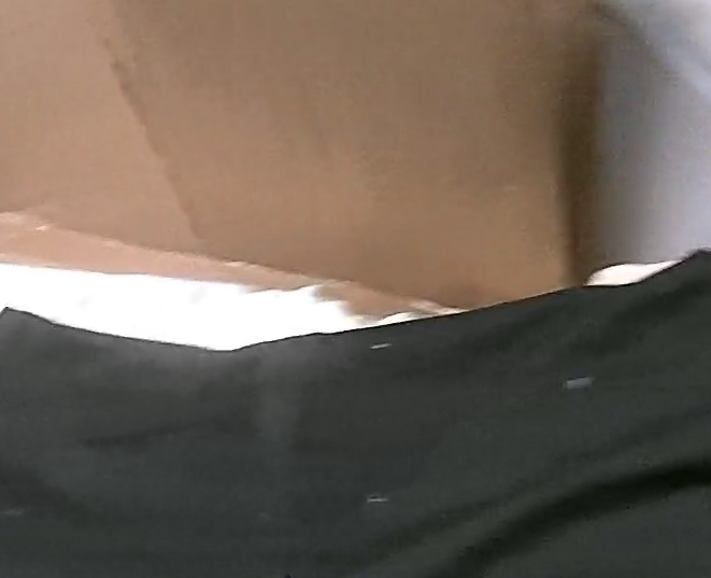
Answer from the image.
Operator: what depth is the spot at pixel column 279, row 304 at
Use cm.
Robot: Roughly 38.6 cm from the viewpoint.
Operator: From the viewpoint of this shot, is the spot at pixel column 572, row 46 under 20 cm away? True or false?
Robot: False.
Operator: Which one is closer up, the spot at pixel column 429, row 508 or the spot at pixel column 623, row 276?
Robot: The spot at pixel column 429, row 508 is nearer.
Operator: How much depth separates the spot at pixel column 563, row 174 from the spot at pixel column 187, row 81 in cm?
Robot: Roughly 6.2 cm farther from the camera.
Operator: please estimate depth for the spot at pixel column 407, row 62
Use cm.
Robot: 29.2 cm.
Operator: Roughly how far is the spot at pixel column 563, row 174 from the spot at pixel column 407, row 62 in the actual scene in cm?
Robot: I get 7.3 cm.
Operator: how far is it the spot at pixel column 623, row 276 to the spot at pixel column 429, row 508
Use cm.
Robot: I'd say 12.6 cm.
